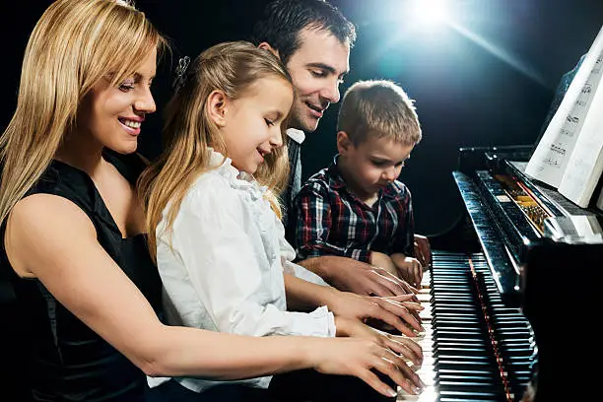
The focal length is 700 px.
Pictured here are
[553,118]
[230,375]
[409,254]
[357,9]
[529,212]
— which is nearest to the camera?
[230,375]

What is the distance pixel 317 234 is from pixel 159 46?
1.04m

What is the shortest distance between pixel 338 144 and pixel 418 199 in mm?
924

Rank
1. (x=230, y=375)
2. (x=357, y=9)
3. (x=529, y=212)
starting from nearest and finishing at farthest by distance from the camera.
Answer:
(x=230, y=375)
(x=529, y=212)
(x=357, y=9)

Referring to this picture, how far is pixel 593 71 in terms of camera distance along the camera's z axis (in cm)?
184

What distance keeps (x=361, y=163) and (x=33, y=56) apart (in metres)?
1.38

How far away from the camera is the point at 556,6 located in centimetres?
334

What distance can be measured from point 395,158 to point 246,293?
1.29 m

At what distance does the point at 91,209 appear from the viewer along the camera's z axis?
5.19 feet

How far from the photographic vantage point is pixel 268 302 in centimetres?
162

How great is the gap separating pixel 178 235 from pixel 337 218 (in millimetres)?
1123

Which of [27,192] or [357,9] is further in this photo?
[357,9]

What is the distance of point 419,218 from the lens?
3625mm

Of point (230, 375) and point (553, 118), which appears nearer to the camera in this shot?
point (230, 375)

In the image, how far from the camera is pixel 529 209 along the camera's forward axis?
69.0 inches

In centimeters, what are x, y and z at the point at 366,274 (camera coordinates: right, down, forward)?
(19, 22, 210)

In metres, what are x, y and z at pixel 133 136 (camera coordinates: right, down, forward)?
(-0.40, -0.15, 1.65)

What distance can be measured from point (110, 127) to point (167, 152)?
23 centimetres

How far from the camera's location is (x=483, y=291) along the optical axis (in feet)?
6.51

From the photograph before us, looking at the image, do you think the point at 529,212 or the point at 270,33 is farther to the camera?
the point at 270,33

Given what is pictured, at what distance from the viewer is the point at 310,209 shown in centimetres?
258

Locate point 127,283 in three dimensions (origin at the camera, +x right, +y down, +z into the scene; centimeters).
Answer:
(-36, 17, 145)

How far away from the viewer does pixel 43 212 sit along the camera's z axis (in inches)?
57.8
